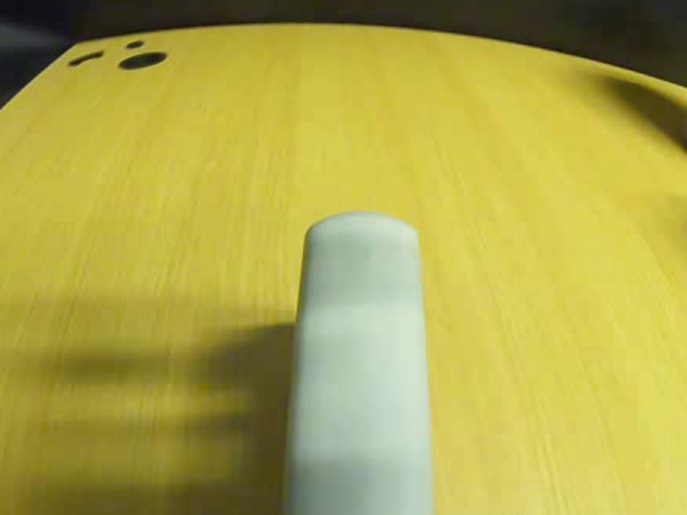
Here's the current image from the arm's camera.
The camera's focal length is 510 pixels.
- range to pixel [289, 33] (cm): 58.8
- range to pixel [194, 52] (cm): 53.2
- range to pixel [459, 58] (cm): 56.2
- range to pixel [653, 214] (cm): 35.9
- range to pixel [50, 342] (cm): 22.8
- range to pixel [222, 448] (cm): 19.4
